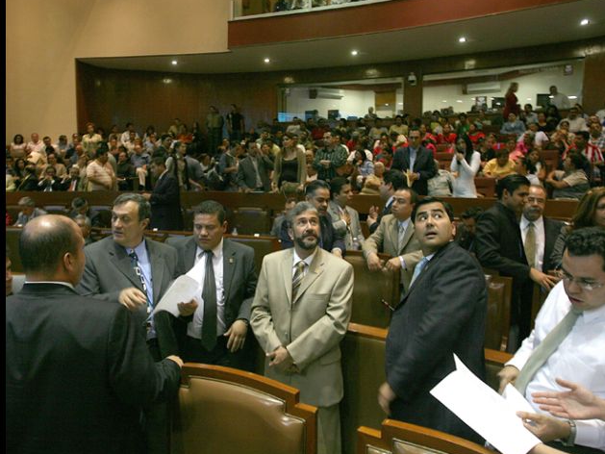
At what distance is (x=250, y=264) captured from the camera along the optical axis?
8.91 feet

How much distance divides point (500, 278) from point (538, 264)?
508mm

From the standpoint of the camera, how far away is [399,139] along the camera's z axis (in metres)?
9.33

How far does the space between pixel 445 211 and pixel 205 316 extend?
3.95 ft

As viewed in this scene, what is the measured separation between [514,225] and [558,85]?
37.6 feet

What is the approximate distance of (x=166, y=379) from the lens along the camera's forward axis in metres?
1.64

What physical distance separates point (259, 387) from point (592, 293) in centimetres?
101

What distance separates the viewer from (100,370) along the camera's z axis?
142 cm

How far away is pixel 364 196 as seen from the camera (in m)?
6.84

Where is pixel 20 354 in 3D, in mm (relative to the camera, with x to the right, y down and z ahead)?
(-733, 332, 1388)

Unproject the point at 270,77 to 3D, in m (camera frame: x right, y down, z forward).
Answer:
(-0.90, -4.25, 15.01)

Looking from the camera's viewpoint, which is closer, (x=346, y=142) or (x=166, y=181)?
(x=166, y=181)

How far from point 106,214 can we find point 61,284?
376 cm

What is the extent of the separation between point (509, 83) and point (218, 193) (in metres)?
9.05

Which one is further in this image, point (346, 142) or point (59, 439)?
point (346, 142)

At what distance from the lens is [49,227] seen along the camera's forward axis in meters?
1.50

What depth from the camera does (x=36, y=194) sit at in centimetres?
780

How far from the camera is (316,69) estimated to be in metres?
14.4

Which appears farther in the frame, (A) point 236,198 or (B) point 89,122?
(B) point 89,122

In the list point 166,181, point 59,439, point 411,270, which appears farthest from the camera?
point 166,181

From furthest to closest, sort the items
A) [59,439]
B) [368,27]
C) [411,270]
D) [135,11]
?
[135,11]
[368,27]
[411,270]
[59,439]

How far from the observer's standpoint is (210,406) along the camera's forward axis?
66.4 inches

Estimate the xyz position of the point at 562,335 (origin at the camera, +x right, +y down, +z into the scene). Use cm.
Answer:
(75, 31, 150)
